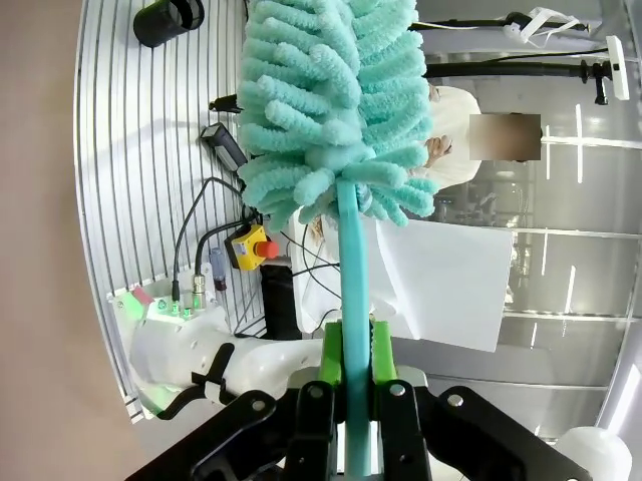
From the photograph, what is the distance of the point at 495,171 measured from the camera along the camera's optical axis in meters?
2.27

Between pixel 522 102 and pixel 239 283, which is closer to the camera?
pixel 239 283

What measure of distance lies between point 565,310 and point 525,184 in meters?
0.96

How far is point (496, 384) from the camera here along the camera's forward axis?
2498 mm

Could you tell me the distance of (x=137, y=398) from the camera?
54.4cm

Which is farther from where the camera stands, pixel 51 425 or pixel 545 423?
pixel 545 423

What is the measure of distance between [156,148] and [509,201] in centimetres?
230.3

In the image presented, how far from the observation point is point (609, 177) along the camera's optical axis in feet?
6.20

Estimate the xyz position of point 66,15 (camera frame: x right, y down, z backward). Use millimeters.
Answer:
(-278, -251, -264)

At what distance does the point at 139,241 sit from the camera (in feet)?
1.83

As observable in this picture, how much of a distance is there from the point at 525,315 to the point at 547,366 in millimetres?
475

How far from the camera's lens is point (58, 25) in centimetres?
25.9

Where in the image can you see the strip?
[351,357]

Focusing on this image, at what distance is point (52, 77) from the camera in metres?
0.27

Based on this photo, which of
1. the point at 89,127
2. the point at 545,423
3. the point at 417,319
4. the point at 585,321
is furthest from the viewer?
the point at 545,423

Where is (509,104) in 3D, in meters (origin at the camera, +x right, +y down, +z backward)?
(1.278, -0.969, -2.133)

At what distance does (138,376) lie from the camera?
0.54 meters

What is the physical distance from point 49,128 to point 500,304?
83.8 centimetres
